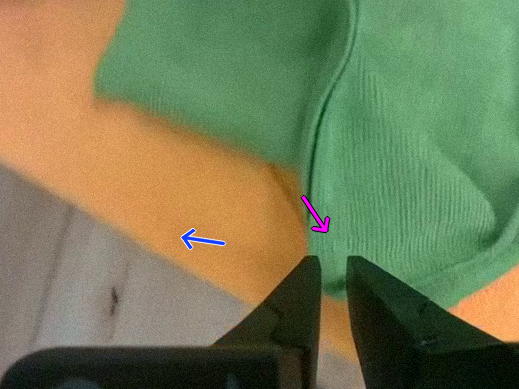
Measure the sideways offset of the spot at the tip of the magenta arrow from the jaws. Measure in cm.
0.1 to the left
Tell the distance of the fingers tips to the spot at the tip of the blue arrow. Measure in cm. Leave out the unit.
6.5
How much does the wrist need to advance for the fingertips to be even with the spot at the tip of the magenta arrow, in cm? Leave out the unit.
2.4
